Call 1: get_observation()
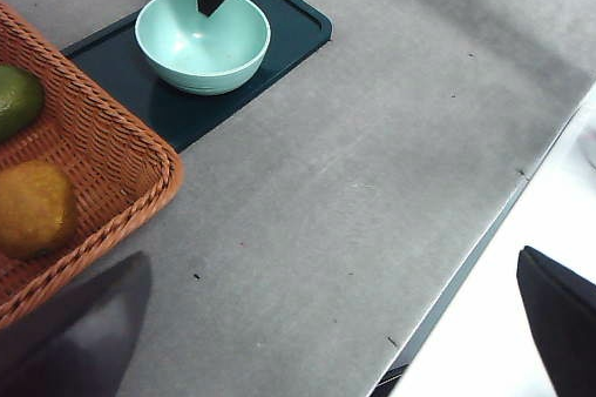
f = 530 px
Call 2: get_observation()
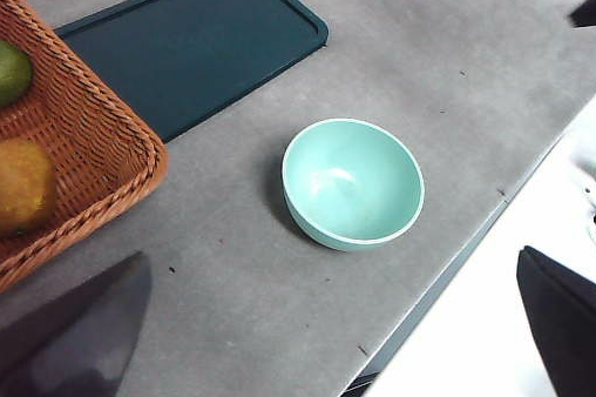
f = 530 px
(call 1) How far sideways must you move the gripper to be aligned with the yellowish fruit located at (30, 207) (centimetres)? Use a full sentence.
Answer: In the left-right direction, the yellowish fruit located at (30, 207) is displaced from the claw by 21.2 cm to the left.
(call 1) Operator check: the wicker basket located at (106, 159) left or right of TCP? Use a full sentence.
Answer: The wicker basket located at (106, 159) lies to the gripper's left.
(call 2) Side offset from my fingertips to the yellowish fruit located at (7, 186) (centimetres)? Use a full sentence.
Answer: Relative to the jaws, the side-to-side position of the yellowish fruit located at (7, 186) is 22.3 cm to the left.
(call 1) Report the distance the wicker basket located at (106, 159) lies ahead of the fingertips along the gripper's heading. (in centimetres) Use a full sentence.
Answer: The wicker basket located at (106, 159) lies ahead of the gripper tips, along the gripper axis, by 29.6 cm.
